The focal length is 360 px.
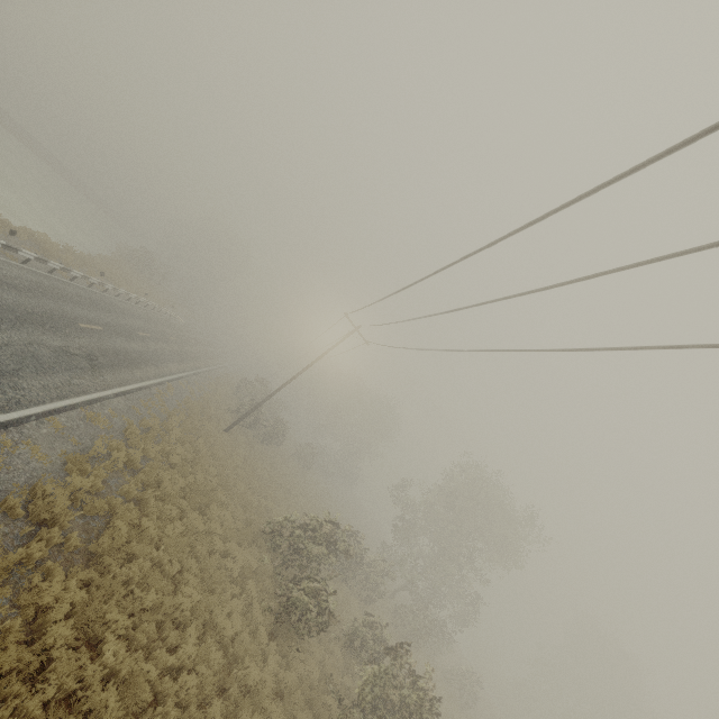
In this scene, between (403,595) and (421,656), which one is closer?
(421,656)

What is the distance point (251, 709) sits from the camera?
27.3 ft

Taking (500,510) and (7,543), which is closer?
(7,543)

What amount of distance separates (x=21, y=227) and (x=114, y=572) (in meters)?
21.5

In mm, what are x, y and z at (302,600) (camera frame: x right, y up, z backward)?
(-1996, -8478, -12648)

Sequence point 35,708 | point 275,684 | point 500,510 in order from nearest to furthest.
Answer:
point 35,708 < point 275,684 < point 500,510

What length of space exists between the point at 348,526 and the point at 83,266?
24246 mm

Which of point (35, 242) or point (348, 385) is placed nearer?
point (35, 242)

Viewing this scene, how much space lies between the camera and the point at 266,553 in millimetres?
15531

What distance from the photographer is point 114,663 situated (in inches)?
269

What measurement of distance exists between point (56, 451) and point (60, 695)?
602 cm

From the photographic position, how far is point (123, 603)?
26.3 feet

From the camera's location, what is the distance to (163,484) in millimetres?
12484

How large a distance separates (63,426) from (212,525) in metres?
6.06

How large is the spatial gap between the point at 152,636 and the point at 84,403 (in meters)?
8.18

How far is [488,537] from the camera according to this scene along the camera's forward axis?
91.6 ft

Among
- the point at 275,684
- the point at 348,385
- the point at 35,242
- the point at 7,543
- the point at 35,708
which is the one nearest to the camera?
the point at 35,708

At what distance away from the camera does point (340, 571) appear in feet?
73.0

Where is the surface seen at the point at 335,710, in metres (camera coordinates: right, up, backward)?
(-0.76, -11.02, -11.29)

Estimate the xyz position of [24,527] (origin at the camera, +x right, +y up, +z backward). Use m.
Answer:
(-6.92, -3.47, -7.42)

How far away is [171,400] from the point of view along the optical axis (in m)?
20.7
